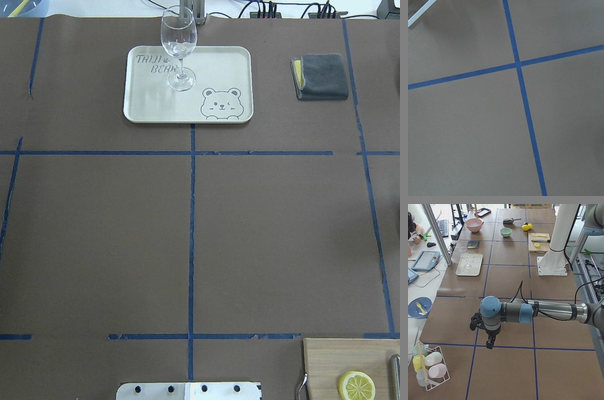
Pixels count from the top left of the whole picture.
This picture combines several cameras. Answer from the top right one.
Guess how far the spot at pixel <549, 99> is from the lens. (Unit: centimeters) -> 37.5
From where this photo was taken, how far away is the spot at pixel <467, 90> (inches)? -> 15.0
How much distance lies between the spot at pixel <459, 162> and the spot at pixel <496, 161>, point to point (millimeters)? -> 75
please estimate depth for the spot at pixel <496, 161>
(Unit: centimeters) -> 37.8
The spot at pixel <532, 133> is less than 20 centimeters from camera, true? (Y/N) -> N
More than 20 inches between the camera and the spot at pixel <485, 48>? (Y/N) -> N
